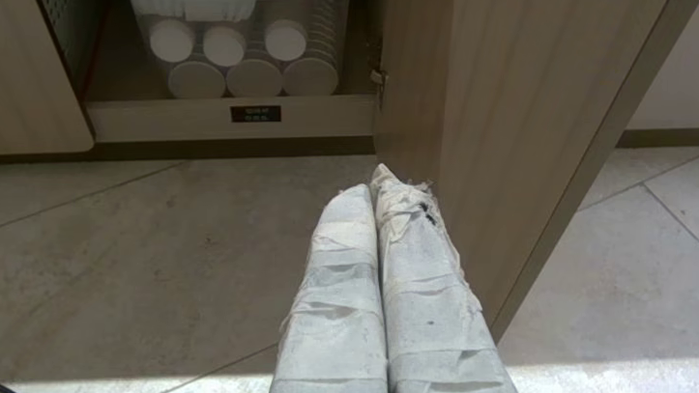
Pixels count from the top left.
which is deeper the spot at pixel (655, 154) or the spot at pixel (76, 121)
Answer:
The spot at pixel (655, 154)
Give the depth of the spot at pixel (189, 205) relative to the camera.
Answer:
Around 35.8 in
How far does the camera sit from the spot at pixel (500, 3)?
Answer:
Around 17.2 in
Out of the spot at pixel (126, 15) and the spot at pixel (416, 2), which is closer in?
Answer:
The spot at pixel (416, 2)
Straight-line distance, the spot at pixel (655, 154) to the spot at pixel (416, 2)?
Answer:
Around 22.7 in
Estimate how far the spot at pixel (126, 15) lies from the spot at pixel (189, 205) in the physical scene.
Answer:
Around 14.2 in
